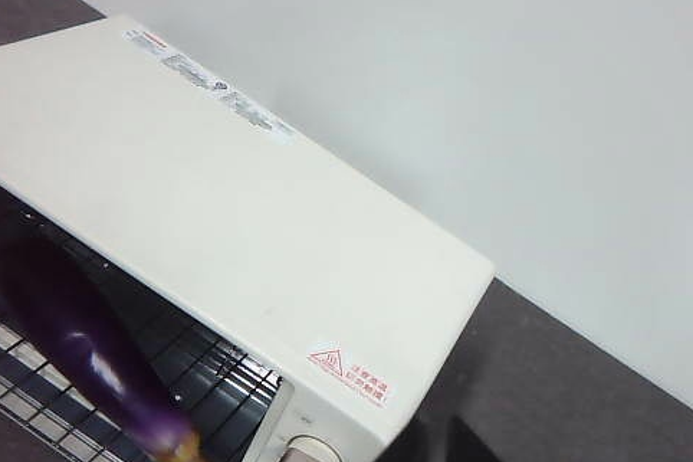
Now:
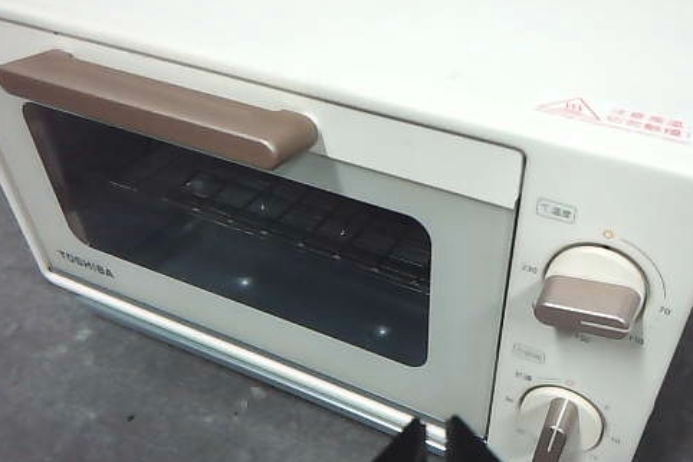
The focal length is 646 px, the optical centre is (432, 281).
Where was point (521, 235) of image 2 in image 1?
[282, 421]
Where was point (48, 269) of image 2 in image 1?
out of view
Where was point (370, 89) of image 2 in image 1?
[210, 314]
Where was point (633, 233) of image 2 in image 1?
[340, 444]
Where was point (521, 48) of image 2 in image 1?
[318, 290]
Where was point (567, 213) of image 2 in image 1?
[308, 421]
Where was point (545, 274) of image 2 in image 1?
[289, 444]
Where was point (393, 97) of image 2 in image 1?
[223, 325]
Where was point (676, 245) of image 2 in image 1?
[360, 458]
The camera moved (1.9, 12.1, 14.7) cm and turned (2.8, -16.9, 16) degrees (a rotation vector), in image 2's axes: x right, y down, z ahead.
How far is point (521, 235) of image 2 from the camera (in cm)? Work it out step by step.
In image 1: (282, 421)
Lens distortion: small
Corrected for the turn = (282, 421) rotated by (-2.8, 16.9, -16) degrees = (521, 461)
Parallax in y = 461 - 235 = 226 px
Pixels from centre = 461 - 281 = 180 px
Depth = (focal length × move down - pixels from centre × move ahead) / parallax = (646 × 12.1 - 180 × 14.7) / 226 = (7816.6 - 2646) / 226 = 5170.6 / 226 = 22.9 cm
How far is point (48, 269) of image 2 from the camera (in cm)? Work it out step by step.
In image 1: out of view, so can't triangulate
Depth ≈ 40.2 cm
